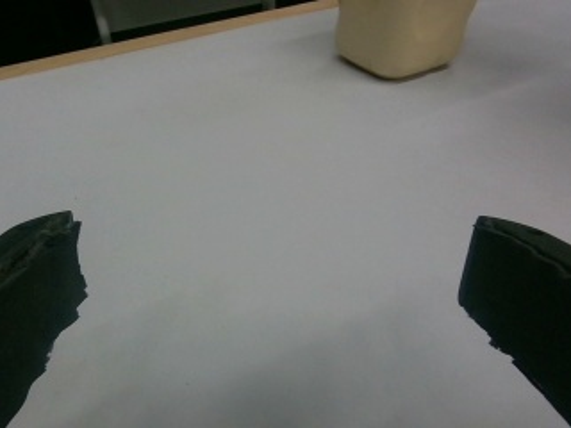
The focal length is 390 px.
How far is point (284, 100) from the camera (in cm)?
29.6
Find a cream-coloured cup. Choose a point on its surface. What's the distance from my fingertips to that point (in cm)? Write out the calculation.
Where the fingertips would meet: at (266, 240), depth ≈ 11.4 cm
Cream-coloured cup: at (400, 36), depth ≈ 28.1 cm
Ahead = object depth − fingertip depth = 28.1 − 11.4 = 16.7 cm
Right of the fingertips ≈ 11.2 cm
Down from the fingertips ≈ -13.8 cm
Total distance = √(ahead² + right² + down²) = √(16.7² + 11.2² + (-13.8)²) = 24.4 cm
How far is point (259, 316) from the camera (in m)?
0.161
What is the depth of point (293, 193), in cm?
21.7
